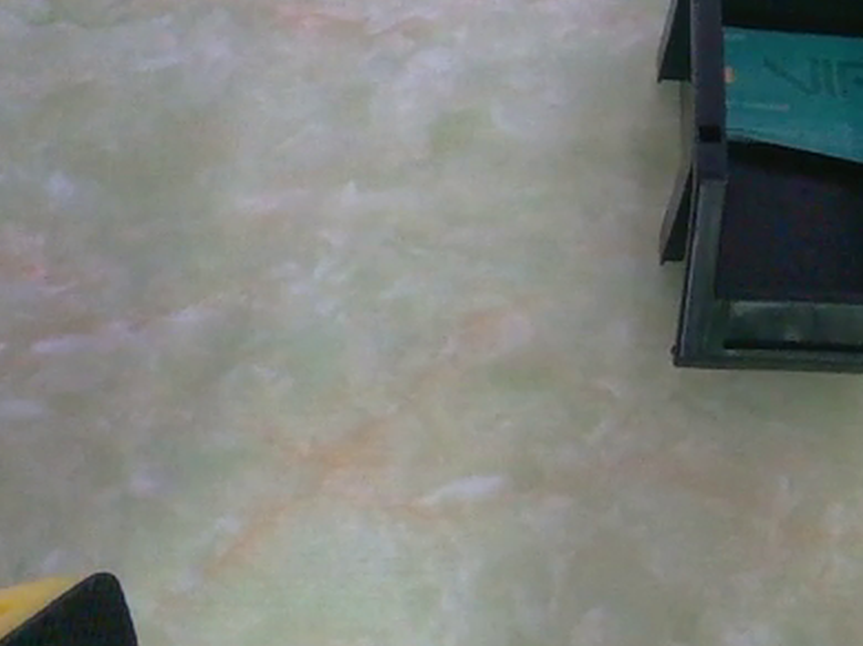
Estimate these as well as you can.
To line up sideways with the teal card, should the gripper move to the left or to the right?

Right

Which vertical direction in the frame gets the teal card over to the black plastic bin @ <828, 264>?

Down

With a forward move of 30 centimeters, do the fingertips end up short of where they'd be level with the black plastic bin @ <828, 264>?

No

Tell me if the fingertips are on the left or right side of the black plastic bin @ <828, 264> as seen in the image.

Left

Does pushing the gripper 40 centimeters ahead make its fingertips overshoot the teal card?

Yes

